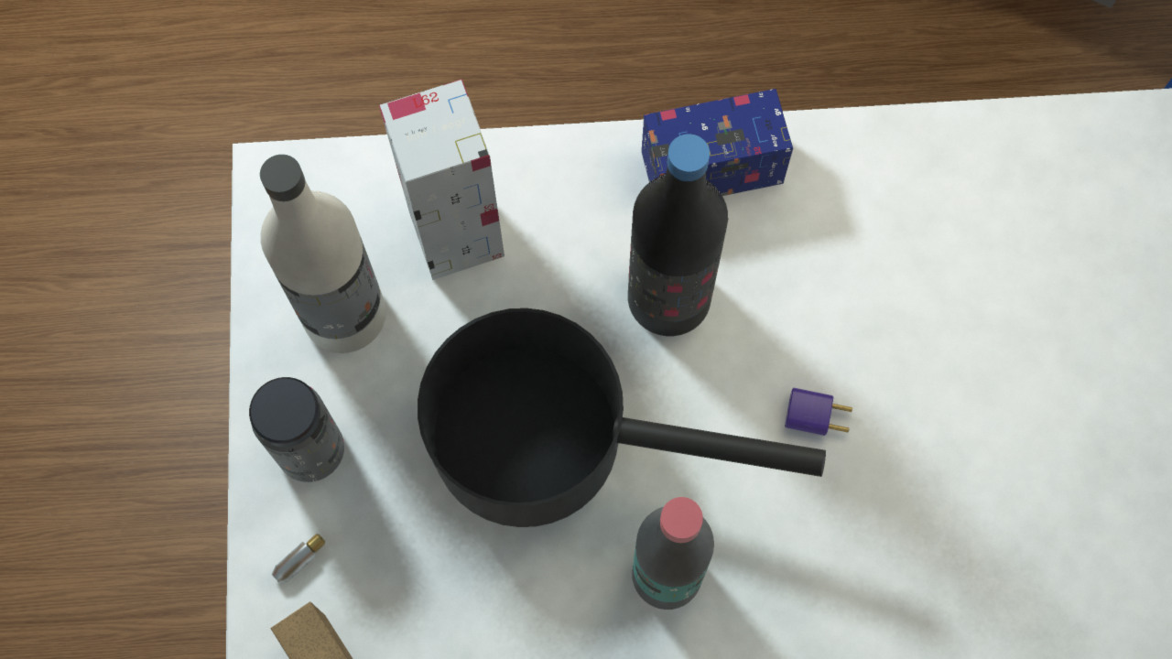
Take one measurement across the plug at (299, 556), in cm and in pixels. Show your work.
Physical size ~ 5.1 cm
Endpoints: (275, 579), (322, 537)
Size in pixels = sqrt((322 - 275)**2 + (579 - 537)**2) = 63 px
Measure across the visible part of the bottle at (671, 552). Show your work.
Physical size ~ 5.7 cm
Endpoints: (635, 543), (708, 562)
Size in pixels = sqrt((708 - 635)**2 + (562 - 543)**2) = 75 px
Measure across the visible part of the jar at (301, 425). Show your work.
Physical size ~ 5.8 cm
Endpoints: (268, 451), (325, 407)
Size in pixels = sqrt((325 - 268)**2 + (451 - 407)**2) = 72 px
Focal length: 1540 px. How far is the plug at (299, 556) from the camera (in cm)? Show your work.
Depth = focal length * physical size / size in pixels = 1540 * 5.1 / 63 = 124.7 cm
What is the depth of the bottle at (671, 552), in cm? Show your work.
Depth = focal length * physical size / size in pixels = 1540 * 5.7 / 75 = 117.0 cm
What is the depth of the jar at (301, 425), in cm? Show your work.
Depth = focal length * physical size / size in pixels = 1540 * 5.8 / 72 = 124.1 cm
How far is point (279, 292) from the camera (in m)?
1.400
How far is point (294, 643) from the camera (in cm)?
122.2
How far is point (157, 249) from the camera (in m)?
2.413
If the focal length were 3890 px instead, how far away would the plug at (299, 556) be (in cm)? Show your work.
Depth = focal length * physical size / size in pixels = 3890 * 5.1 / 63 = 314.9 cm
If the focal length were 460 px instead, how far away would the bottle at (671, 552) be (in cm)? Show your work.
Depth = focal length * physical size / size in pixels = 460 * 5.7 / 75 = 35.0 cm
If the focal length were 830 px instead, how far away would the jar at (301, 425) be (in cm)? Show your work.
Depth = focal length * physical size / size in pixels = 830 * 5.8 / 72 = 66.9 cm
